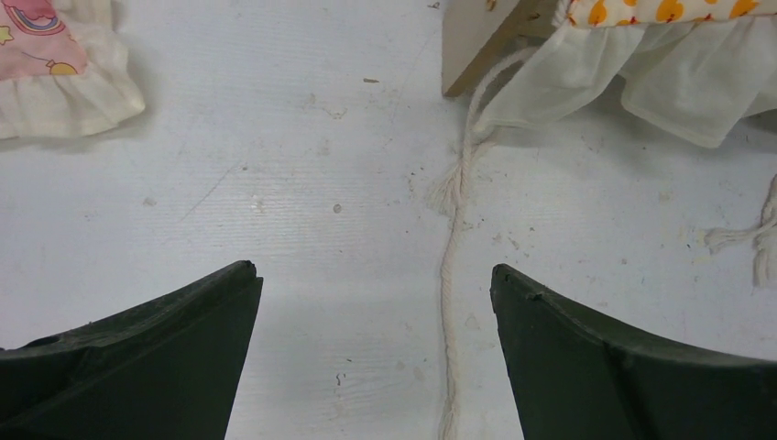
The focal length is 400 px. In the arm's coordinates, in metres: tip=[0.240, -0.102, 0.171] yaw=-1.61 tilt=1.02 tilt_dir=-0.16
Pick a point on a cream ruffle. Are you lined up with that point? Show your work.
Cream ruffle: pixel (73, 105)
Spot straight below the gripper: (340, 272)
Error right in the picture ≈ -0.183 m
Error up in the picture ≈ 0.108 m
Picture right, in the arm's axes = (cos(yaw), sin(yaw)) = (cos(-1.61), sin(-1.61)) = (-0.039, -0.999)
Picture up, in the arm's axes = (-sin(yaw), cos(yaw)) = (0.999, -0.039)
Move = error right × picture right + error up × picture up = -0.183 × (-0.039, -0.999) + 0.108 × (0.999, -0.039) = (0.115, 0.179) m
New position = tip + move = (0.240, -0.102) + (0.115, 0.179) = (0.355, 0.077) m
Length of the move = √(0.115² + 0.179²) = 0.213 m
Lined up (within 0.02 m)? 0.213 ≥ 0.02, so no
